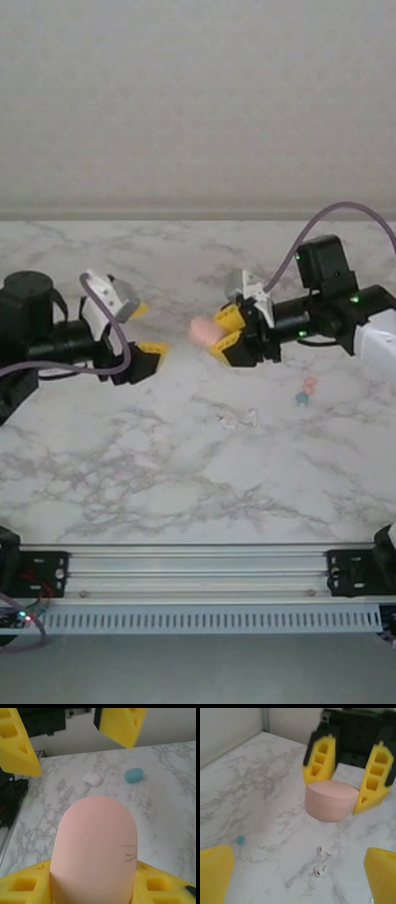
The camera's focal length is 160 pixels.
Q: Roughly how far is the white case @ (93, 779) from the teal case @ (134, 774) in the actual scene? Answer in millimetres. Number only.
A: 127
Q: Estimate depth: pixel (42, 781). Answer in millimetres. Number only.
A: 550
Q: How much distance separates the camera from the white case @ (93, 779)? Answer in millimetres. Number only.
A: 505
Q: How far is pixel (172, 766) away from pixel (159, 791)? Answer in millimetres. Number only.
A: 137
